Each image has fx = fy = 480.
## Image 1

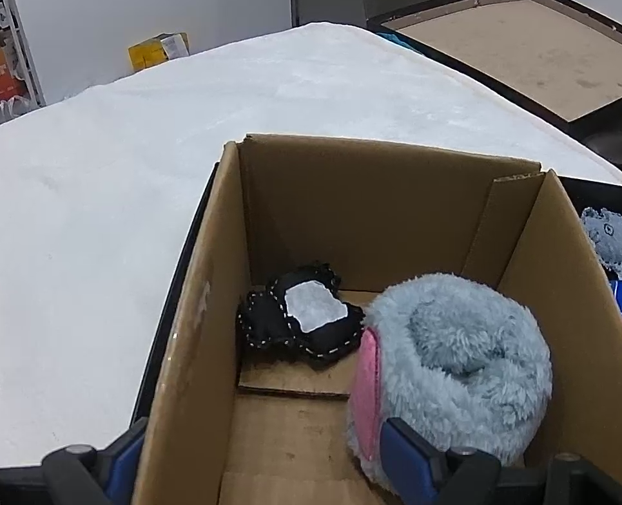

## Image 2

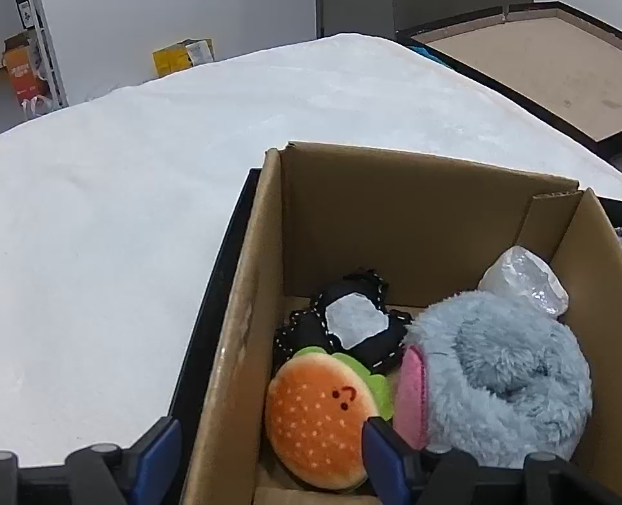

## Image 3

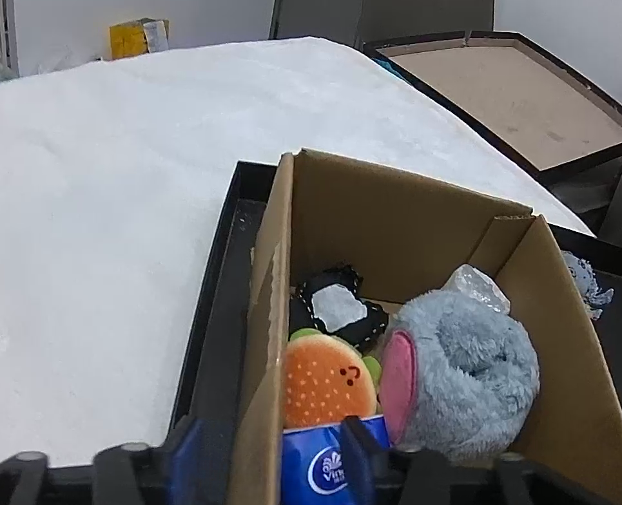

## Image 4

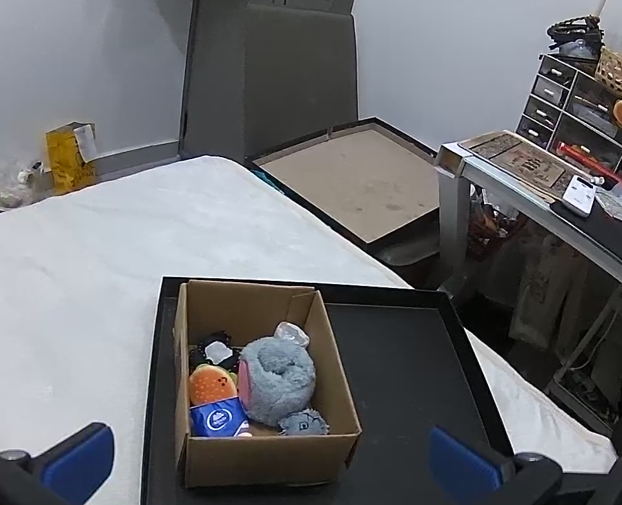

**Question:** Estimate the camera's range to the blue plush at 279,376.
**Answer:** The blue plush at 279,376 sits about 0.466 metres away.

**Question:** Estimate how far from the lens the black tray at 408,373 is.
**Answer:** 0.599 metres.

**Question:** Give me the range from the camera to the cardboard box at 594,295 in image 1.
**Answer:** Depth: 0.160 metres.

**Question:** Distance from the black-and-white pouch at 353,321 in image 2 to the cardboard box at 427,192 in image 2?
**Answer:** Looks like 0.070 metres.

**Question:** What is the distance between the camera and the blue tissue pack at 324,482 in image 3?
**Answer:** It's about 0.178 metres away.

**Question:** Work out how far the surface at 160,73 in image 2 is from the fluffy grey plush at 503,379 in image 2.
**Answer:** Close to 1.461 metres.

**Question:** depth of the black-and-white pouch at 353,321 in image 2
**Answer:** Around 0.228 metres.

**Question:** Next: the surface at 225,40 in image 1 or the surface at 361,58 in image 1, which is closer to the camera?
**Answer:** The nearer one is the surface at 361,58 in image 1.

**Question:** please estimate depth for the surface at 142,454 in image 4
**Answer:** 0.407 metres.

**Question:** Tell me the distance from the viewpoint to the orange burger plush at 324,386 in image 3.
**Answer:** Close to 0.214 metres.

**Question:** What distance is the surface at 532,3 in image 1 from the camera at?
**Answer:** It's 0.737 metres away.

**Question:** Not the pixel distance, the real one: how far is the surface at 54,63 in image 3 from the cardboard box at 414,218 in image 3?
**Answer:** 1.425 metres

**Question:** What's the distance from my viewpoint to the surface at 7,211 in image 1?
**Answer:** The surface at 7,211 in image 1 sits about 0.370 metres away.

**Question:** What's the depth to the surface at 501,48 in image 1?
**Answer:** The camera is 0.610 metres from the surface at 501,48 in image 1.

